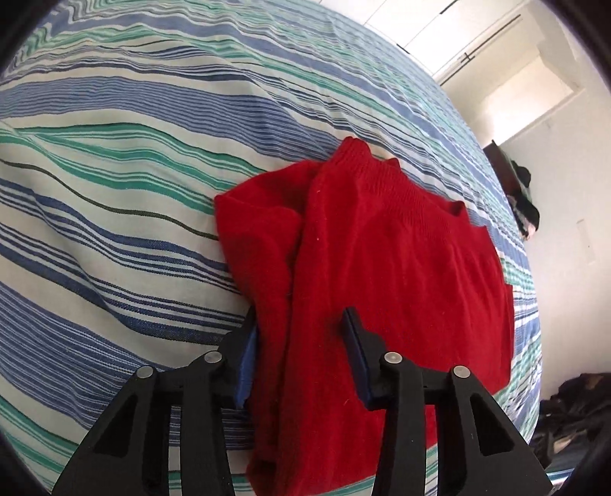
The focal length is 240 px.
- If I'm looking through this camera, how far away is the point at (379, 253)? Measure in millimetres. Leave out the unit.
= 149
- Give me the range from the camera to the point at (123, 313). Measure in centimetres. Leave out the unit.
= 7.9
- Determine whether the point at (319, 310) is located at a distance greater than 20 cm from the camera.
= no
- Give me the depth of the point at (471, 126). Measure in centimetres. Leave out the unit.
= 192.9
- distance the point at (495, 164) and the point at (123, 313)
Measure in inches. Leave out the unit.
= 83.2
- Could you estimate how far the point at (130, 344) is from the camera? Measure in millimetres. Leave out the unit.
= 78
